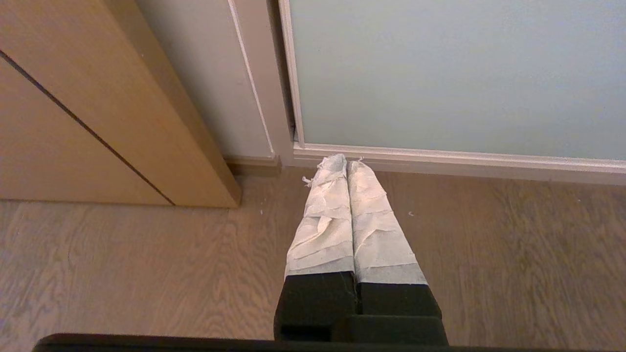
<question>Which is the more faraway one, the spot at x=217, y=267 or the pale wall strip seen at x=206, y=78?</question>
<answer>the spot at x=217, y=267</answer>
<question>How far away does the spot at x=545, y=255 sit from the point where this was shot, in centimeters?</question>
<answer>approx. 69.2cm</answer>
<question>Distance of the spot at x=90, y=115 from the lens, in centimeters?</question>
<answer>approx. 44.1cm</answer>
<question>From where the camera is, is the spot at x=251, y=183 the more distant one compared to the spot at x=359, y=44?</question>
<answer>yes</answer>
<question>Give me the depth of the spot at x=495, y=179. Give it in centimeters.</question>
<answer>approx. 77.4cm</answer>
